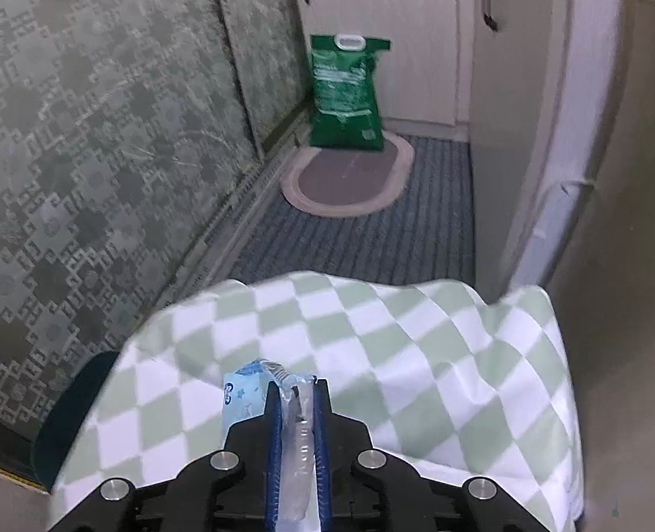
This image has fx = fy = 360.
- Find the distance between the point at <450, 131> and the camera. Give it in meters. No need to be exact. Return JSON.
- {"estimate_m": 1.24}
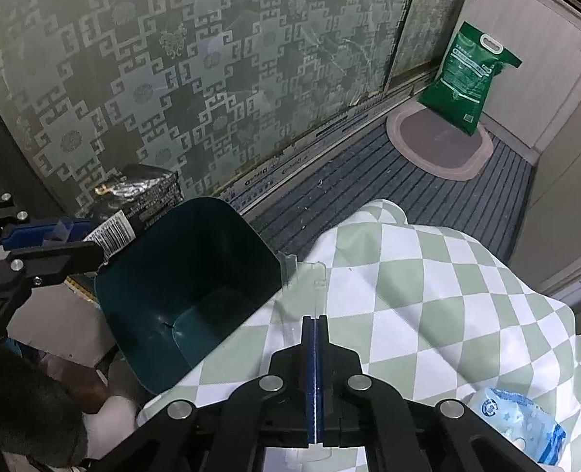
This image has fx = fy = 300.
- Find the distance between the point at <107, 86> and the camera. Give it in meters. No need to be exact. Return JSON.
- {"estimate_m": 0.27}
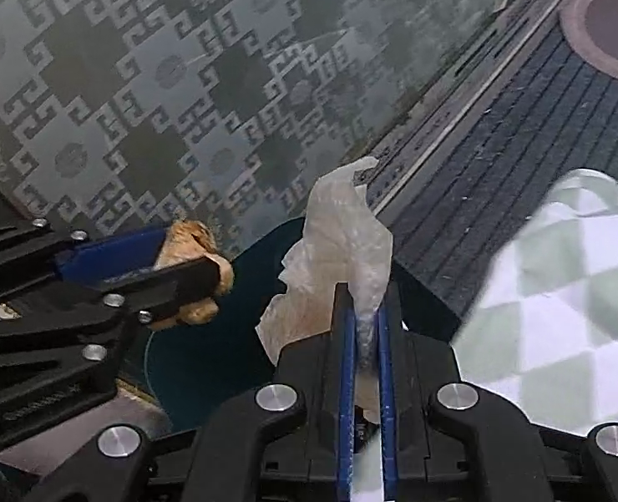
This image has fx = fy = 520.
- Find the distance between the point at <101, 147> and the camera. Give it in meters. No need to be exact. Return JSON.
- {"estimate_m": 0.39}
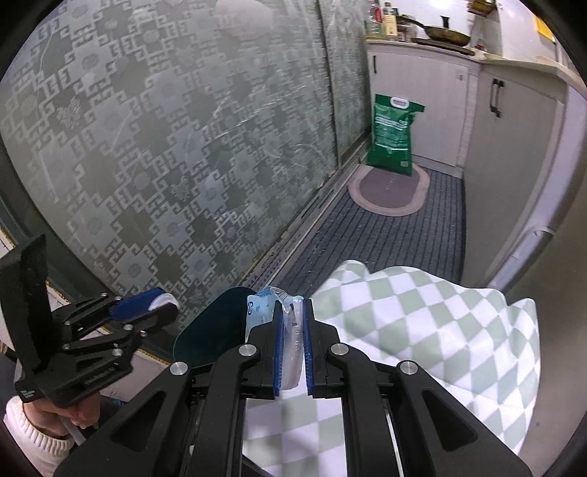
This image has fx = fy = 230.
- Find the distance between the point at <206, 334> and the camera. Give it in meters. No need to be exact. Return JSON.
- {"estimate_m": 0.44}
